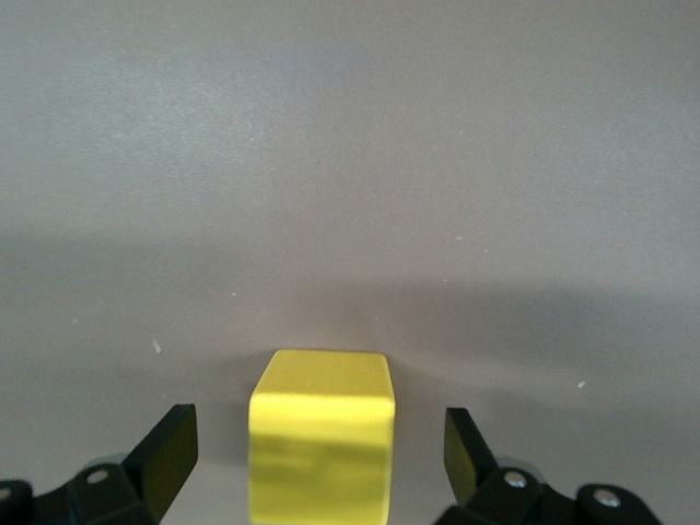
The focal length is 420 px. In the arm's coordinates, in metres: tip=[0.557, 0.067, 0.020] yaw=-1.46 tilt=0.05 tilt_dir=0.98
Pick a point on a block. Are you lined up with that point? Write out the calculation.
Block: pixel (322, 409)
Spot straight below the gripper: (324, 418)
Offset right in the picture ≈ 0.001 m
Offset up in the picture ≈ 0.011 m
Picture right, in the arm's axes = (cos(yaw), sin(yaw)) = (cos(-1.46), sin(-1.46)) = (0.111, -0.994)
Picture up, in the arm's axes = (-sin(yaw), cos(yaw)) = (0.994, 0.111)
Move = offset right × picture right + offset up × picture up = 0.001 × (0.111, -0.994) + 0.011 × (0.994, 0.111) = (0.011, 0.000) m
Goal = tip + move = (0.557, 0.067) + (0.011, 0.000) = (0.568, 0.067) m
Length of the move = √(0.011² + 0.000²) = 0.011 m
Lined up (within 0.02 m)? 0.011 < 0.02, so yes
